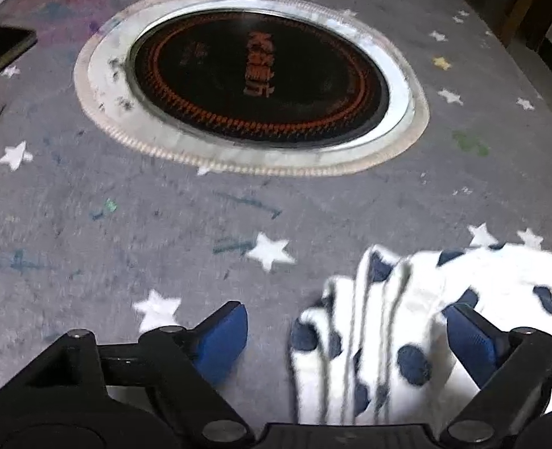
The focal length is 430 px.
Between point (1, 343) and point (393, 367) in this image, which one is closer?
point (393, 367)

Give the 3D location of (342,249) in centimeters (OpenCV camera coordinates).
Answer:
(3.8, 1.4, 23.9)

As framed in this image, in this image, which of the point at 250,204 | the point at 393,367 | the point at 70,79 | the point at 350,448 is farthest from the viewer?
the point at 70,79

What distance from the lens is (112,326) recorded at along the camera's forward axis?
188mm

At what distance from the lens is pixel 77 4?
1.277 ft

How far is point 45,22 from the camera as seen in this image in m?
0.36

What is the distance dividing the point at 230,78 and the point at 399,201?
0.17m

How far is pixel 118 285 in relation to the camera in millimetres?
202

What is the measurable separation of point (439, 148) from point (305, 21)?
227 mm

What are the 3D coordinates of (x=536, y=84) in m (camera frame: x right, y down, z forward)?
(1.528, -0.837, 2.074)

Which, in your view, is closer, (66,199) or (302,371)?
(302,371)

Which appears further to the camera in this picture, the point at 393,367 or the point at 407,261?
the point at 407,261

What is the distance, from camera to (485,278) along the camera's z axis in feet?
0.59

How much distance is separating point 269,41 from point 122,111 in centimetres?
17.6

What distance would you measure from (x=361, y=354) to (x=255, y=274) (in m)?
0.08

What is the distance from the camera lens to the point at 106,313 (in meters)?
0.19

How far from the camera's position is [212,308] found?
7.99 inches

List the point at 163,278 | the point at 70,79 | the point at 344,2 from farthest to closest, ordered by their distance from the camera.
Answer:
1. the point at 344,2
2. the point at 70,79
3. the point at 163,278

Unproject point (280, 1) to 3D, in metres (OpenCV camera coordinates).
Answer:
(-0.003, -0.265, 0.458)

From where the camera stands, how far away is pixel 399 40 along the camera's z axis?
0.44 metres

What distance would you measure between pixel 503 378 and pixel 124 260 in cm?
18.8

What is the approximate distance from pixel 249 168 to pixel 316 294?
3.78 inches

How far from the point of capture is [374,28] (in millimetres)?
449
